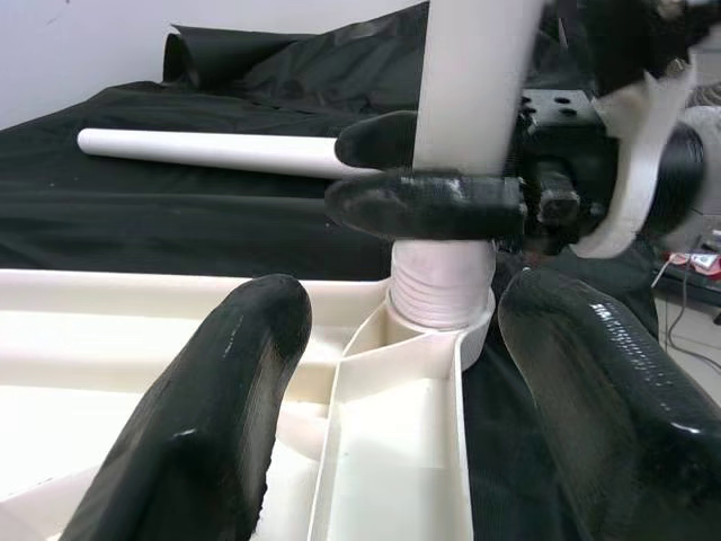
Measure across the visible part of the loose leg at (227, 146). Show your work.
True span ≈ 2.5 cm
Endpoints: (226, 168), (228, 135)
Apparent span = √((228 − 226)² + (168 − 135)²) = 33 px
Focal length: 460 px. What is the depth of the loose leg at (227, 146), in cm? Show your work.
Distance from the camera = focal length × true span / apparent span = 460 × 2.5 / 33 = 34.8 cm
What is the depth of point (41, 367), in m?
0.21
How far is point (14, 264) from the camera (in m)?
0.27
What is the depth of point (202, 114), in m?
0.47
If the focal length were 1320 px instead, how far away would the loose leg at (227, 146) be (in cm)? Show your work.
Distance from the camera = focal length × true span / apparent span = 1320 × 2.5 / 33 = 100.0 cm
